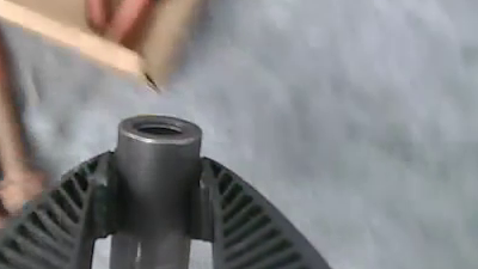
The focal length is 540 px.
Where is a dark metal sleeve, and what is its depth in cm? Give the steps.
Location: (158, 147)
Opposite edges: (117, 202), (188, 204)
Span in pixels = √((188 - 117)² + (204 - 202)²) = 71 px
True span ≈ 1.6 cm
Distance from the camera = focal length × true span / span in pixels = 540 × 1.6 / 71 = 12.2 cm
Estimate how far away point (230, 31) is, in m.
0.207
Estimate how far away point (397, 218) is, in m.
0.186
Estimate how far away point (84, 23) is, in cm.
21.2
